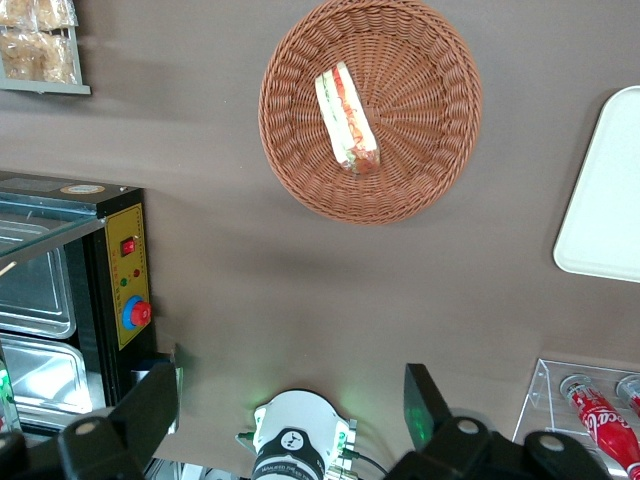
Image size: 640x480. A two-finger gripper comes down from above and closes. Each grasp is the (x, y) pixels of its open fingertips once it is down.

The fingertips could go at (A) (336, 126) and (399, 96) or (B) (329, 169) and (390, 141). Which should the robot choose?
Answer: B

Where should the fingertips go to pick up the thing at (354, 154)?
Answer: [[320, 149], [379, 114]]

